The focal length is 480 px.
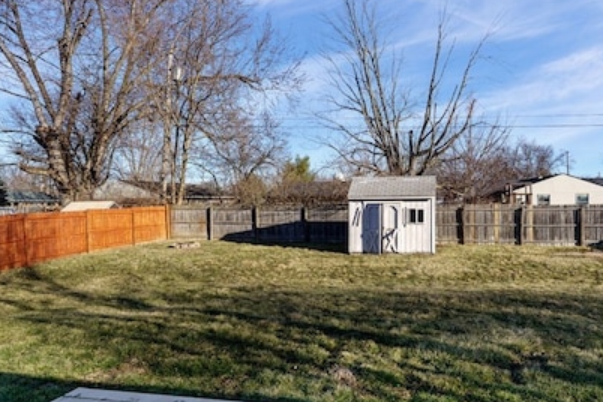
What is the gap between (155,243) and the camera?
759 inches

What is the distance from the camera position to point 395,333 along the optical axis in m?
5.60

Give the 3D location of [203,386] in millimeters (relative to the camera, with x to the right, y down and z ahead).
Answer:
(-808, 1567, 4163)

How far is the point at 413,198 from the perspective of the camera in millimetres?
15076

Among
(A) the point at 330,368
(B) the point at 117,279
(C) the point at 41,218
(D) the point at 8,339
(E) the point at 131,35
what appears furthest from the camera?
(E) the point at 131,35

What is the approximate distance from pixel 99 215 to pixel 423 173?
14895 millimetres

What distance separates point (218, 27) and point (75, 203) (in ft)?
37.3

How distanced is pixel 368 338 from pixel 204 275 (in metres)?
6.68

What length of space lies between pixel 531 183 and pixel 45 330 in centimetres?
3269

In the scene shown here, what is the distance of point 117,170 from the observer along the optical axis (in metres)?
30.9

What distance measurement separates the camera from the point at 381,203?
1539cm

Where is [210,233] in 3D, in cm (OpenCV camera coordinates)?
(-378, 140, 2111)

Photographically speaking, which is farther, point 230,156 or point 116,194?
point 116,194

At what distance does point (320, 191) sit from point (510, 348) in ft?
74.5

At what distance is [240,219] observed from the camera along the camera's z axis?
2058 centimetres

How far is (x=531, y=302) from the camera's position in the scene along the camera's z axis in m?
7.23

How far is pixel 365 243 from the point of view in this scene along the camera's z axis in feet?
51.0

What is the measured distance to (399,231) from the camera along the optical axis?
15217 mm

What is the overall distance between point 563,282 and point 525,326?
14.3 feet

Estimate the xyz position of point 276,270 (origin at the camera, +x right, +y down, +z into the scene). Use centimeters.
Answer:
(-56, 173, 1195)

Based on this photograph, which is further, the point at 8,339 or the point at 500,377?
the point at 8,339

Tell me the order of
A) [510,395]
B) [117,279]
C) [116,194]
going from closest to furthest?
[510,395] < [117,279] < [116,194]

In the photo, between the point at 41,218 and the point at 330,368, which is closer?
the point at 330,368
